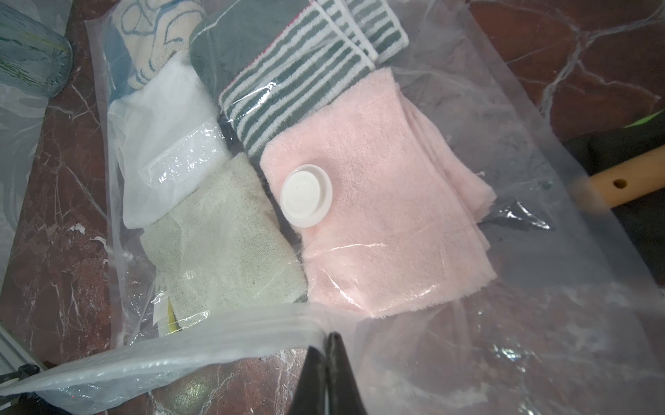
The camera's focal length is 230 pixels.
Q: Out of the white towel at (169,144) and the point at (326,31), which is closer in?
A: The nearer one is the point at (326,31).
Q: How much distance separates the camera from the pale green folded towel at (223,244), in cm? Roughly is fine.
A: Looks like 24 cm.
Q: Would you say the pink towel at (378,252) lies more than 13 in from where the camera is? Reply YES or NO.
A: NO
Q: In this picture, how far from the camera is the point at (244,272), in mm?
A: I'd estimate 227 mm.
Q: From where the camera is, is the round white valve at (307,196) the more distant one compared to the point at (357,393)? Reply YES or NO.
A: YES
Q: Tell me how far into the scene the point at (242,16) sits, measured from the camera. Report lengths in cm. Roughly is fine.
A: I'd estimate 25 cm.
